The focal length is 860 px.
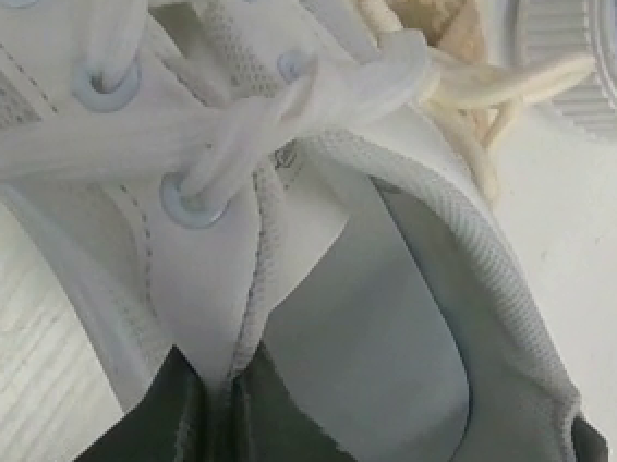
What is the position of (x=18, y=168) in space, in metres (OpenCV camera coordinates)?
(-0.045, -0.010, 0.129)

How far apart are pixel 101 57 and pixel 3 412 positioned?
0.16 meters

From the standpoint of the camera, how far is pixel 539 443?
0.16 metres

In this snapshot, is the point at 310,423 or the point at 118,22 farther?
the point at 118,22

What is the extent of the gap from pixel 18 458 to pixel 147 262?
0.16 m

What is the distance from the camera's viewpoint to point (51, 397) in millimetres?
261

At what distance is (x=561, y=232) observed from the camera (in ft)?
1.11

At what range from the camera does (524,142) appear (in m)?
0.32

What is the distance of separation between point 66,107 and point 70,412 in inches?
6.30

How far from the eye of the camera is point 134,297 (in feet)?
0.44

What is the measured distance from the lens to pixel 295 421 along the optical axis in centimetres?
10.1

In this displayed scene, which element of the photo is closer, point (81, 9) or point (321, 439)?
point (321, 439)

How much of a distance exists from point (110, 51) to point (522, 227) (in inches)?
9.02

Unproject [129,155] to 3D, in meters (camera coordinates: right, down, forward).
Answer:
(-0.027, -0.011, 0.126)

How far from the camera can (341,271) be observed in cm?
16.1

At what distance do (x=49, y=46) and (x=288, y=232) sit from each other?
47mm

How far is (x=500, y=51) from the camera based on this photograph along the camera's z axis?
29.9 cm

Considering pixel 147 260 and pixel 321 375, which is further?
pixel 321 375

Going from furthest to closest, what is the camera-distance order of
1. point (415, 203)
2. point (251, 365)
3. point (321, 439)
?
1. point (415, 203)
2. point (251, 365)
3. point (321, 439)

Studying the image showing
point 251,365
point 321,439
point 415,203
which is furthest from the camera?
point 415,203

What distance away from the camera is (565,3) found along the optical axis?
0.896 feet

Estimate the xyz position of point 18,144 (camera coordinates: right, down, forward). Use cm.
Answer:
(-4.5, -1.3, 12.8)
